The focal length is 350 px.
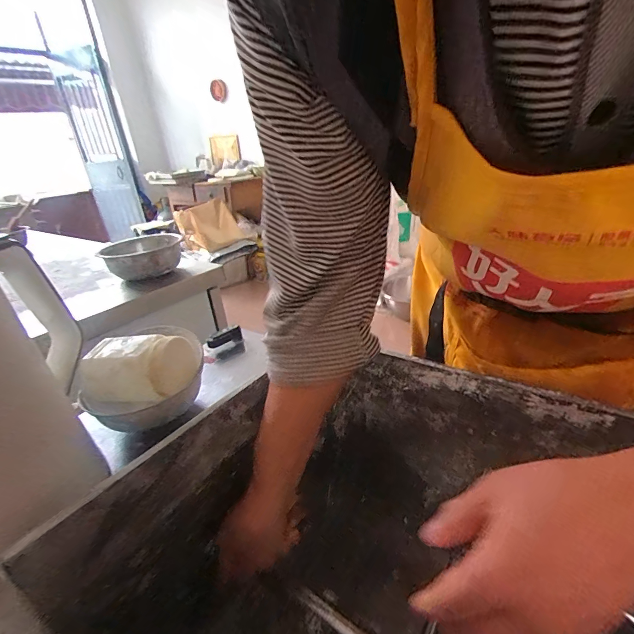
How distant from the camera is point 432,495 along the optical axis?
1.612 feet

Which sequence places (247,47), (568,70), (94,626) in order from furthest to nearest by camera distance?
1. (94,626)
2. (247,47)
3. (568,70)

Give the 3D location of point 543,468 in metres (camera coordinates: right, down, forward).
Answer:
(0.131, 0.087, 0.204)

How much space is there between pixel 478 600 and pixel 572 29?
282 millimetres

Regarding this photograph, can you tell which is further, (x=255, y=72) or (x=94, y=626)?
(x=94, y=626)

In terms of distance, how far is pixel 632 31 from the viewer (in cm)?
14.3

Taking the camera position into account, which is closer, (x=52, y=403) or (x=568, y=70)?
(x=568, y=70)

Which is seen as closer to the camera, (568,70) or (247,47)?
(568,70)

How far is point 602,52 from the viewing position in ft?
0.488

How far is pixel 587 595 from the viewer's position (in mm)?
168

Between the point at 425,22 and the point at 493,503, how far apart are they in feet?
0.864

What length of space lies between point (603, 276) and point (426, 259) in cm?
23.5

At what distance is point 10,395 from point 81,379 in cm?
6.6

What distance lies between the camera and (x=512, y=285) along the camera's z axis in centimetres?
27.4

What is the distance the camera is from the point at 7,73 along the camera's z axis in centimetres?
189.3

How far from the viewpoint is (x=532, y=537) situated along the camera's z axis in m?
0.184

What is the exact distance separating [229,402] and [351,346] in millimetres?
148

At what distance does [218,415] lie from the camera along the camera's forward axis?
37.5 cm

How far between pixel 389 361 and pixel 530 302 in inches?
7.56

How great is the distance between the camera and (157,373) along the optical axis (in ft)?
1.243

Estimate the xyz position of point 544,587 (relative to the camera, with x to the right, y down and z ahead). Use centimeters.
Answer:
(11.1, 13.2, 17.3)

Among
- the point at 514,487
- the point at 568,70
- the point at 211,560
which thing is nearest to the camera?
the point at 568,70

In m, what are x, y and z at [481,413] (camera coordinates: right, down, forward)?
(0.182, 0.106, 0.391)
